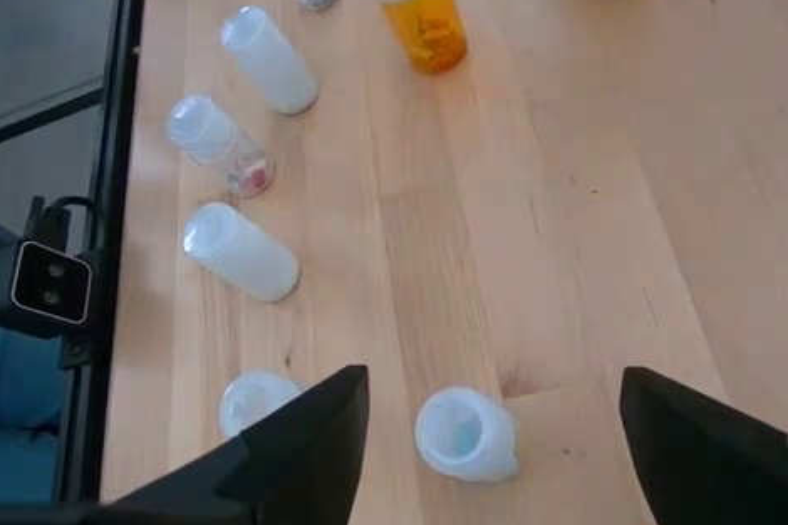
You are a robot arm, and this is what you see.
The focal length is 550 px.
Input: With the gripper fingers opening to 2 in, is the vial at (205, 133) narrow enough to fit between them?
A: Yes
B: No
Output: A
Input: In camera-relative terms, what left/right, up/down and forward/back movement carries the vial at (205, 133) to the position of the small pale bottle at (269, 57)?
A: left 1.1 in, then up 2.0 in, then forward 0.9 in
B: right 1.1 in, then down 2.0 in, then forward 0.9 in
C: left 1.1 in, then down 2.0 in, then forward 0.9 in
D: right 1.1 in, then up 2.0 in, then forward 0.9 in
Output: D
